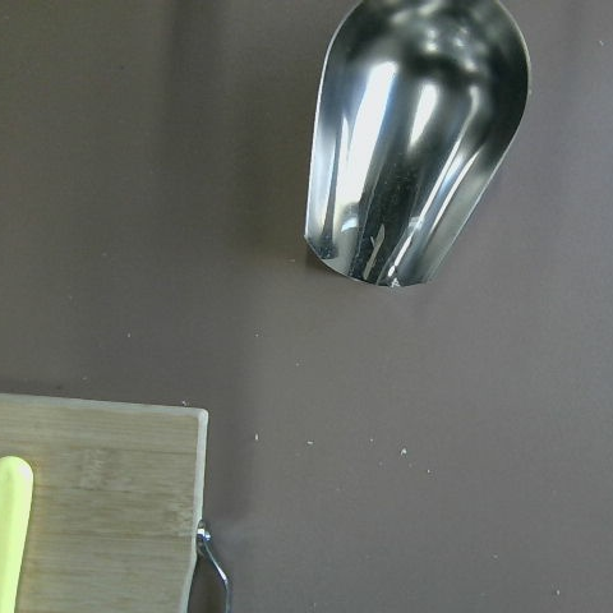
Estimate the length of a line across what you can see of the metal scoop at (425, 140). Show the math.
Actual size ≈ 9.5 cm
Edges: (313, 127), (506, 151)
Apparent size = √((506 − 313)² + (151 − 127)²) = 194 px
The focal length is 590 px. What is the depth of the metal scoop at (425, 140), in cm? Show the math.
Distance from the camera = focal length × actual size ÷ apparent size = 590 × 9.5 ÷ 194 = 28.9 cm
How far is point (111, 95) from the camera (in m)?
0.305
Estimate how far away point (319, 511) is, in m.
0.324
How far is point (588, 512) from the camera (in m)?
0.333
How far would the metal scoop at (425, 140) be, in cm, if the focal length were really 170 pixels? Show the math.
Distance from the camera = focal length × actual size ÷ apparent size = 170 × 9.5 ÷ 194 = 8.3 cm
